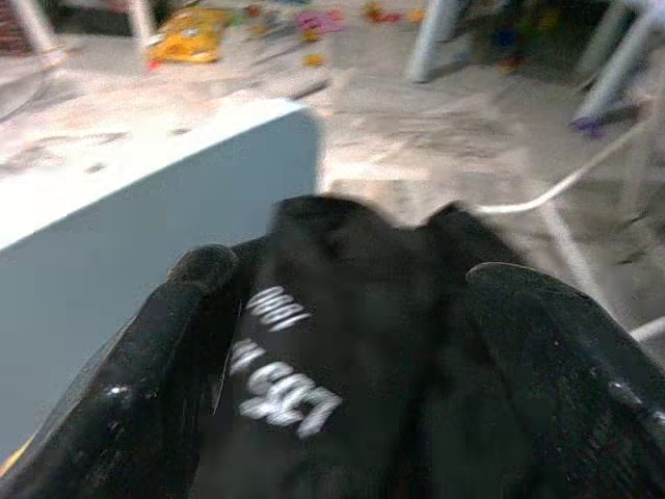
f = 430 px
The point at column 543, row 350 sits 70 millimeters from the camera.
From the point at column 289, row 431 to the point at column 503, row 336 it is 102 millimeters.
The point at column 168, row 336 is at a depth of 63 millimeters.
The depth at the point at column 192, row 171 is 285 millimeters.
The point at column 168, row 336 lies at a distance from the point at column 543, row 350 of about 60 millimeters.
Between the point at column 289, row 431 and the point at column 548, row 404, the nearer to the camera turns out to be the point at column 548, row 404.
The straight-line distance between the point at column 548, row 404 and the point at column 192, row 171 is 264 millimeters.
Looking at the point at column 503, row 336 and the point at column 246, row 135, the one further back is the point at column 246, row 135.
